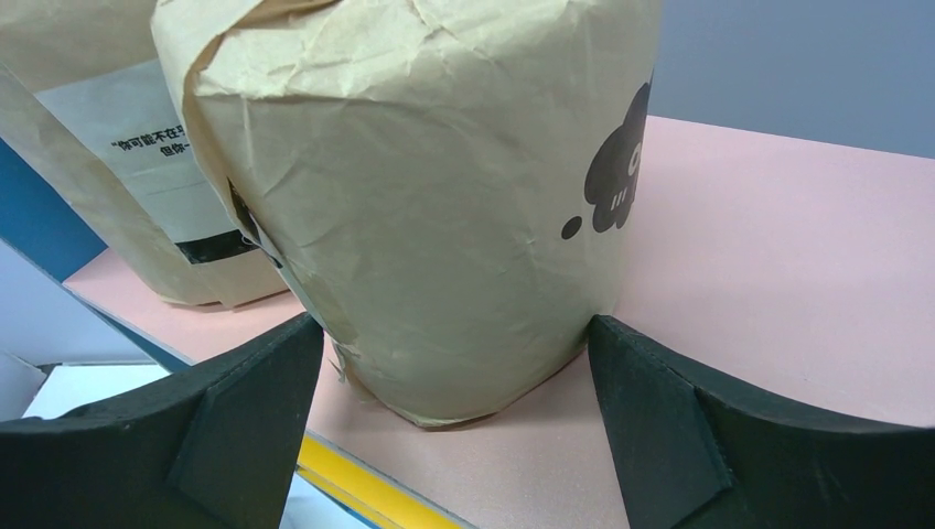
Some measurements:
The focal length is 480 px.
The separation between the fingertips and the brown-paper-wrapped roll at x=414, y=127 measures 3.4 inches.
